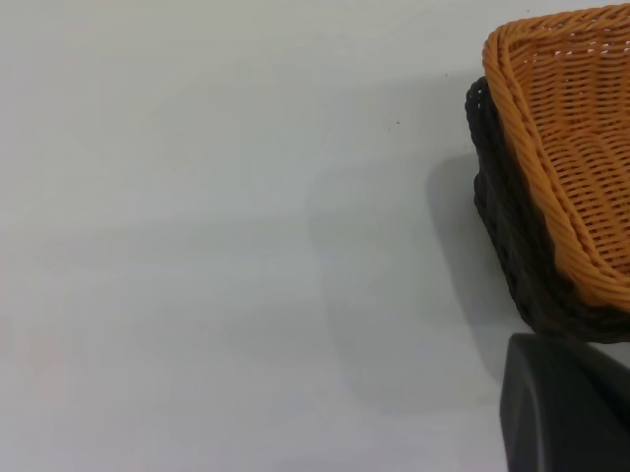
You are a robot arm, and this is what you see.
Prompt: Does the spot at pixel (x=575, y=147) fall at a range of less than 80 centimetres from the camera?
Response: Yes.

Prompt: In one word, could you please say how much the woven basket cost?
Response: Unknown

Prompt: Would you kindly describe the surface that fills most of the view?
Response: A smooth, pale grey-white surface.

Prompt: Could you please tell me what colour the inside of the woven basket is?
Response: Orange-brown.

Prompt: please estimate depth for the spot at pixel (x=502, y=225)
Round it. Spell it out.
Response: Forty centimetres.

